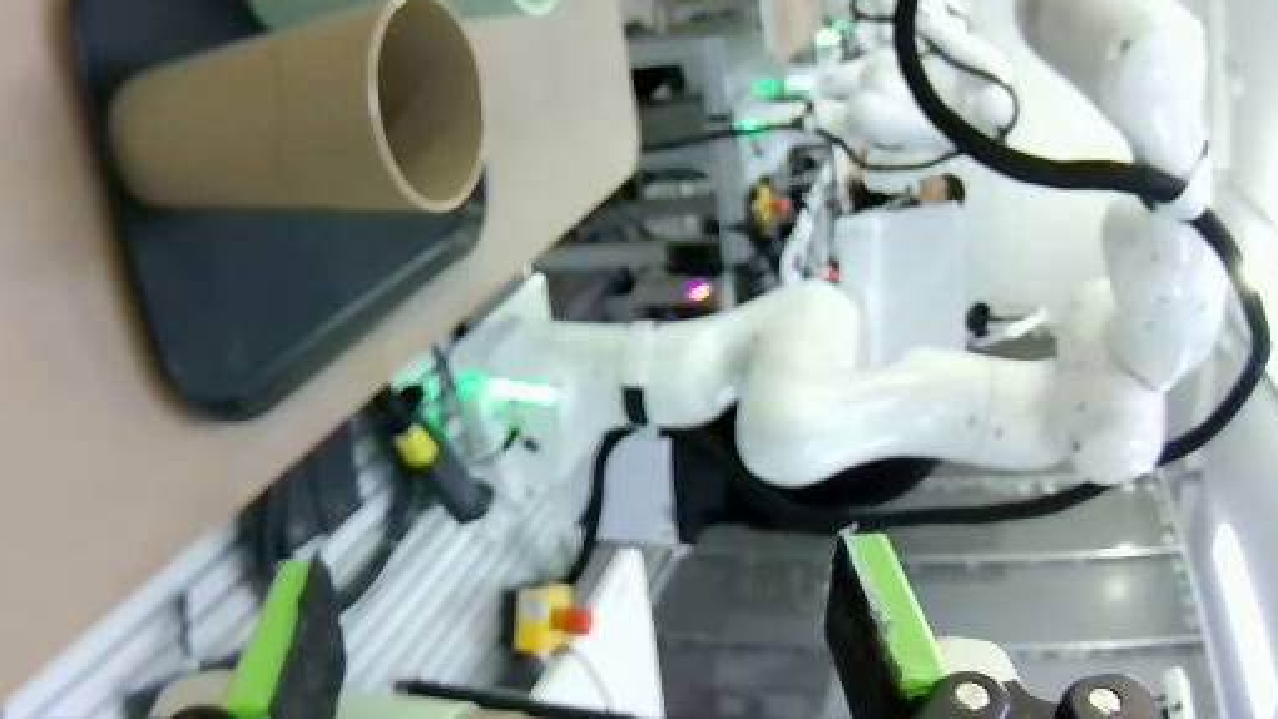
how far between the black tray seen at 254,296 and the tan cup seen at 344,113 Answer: 19.6 cm
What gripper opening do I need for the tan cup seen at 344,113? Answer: 7.0 cm
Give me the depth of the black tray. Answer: 48.0 cm
